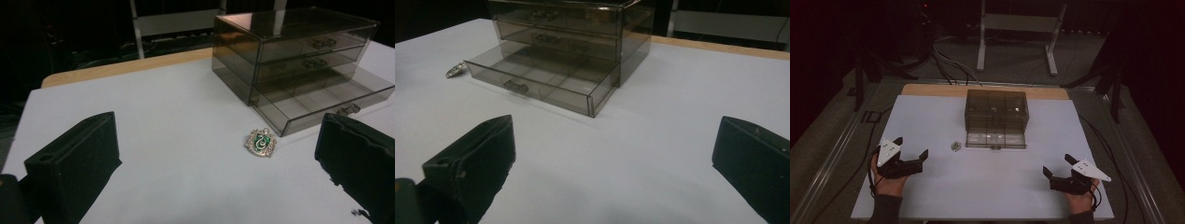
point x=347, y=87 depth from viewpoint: 363 mm
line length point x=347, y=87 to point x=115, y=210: 414 mm
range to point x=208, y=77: 393 mm
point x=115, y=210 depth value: 195 mm
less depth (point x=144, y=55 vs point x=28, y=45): point x=28, y=45
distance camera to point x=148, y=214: 192 mm
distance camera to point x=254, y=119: 299 mm
